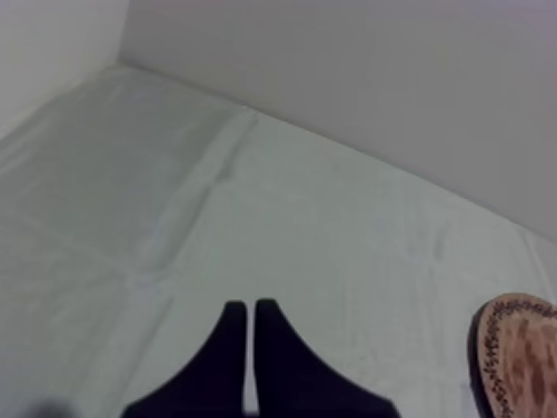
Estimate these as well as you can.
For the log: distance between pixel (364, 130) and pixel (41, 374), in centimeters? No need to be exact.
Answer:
Approx. 56 cm
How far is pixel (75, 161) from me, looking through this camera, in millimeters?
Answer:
Approx. 440 mm
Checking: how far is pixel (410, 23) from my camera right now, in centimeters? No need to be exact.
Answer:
Approx. 57 cm
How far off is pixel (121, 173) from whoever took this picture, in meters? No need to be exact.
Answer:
Approx. 0.45 m
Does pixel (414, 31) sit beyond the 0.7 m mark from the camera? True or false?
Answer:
False
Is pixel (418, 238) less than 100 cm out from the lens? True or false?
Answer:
True
